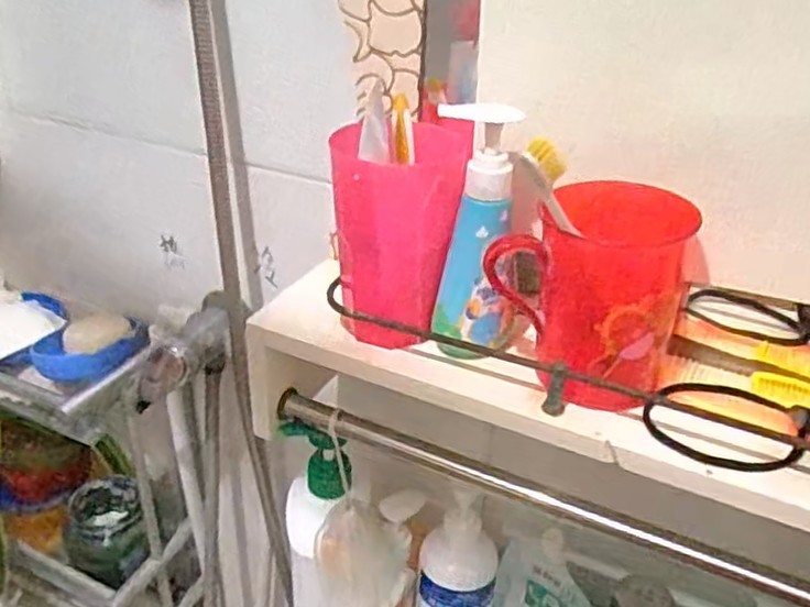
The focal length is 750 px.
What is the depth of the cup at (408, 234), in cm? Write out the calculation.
Endpoints: (415, 122), (414, 344)
Physical size: about 14.3 cm
Size in the image = sqrt((415 - 414)^2 + (344 - 122)^2) = 222 px
Distance = focal length * physical size / size in the image = 750 * 14.3 / 222 = 48.3 cm
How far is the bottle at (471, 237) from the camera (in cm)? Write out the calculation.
Endpoints: (481, 102), (473, 344)
Physical size: about 14.4 cm
Size in the image = sqrt((481 - 473)^2 + (344 - 102)^2) = 242 px
Distance = focal length * physical size / size in the image = 750 * 14.4 / 242 = 44.6 cm
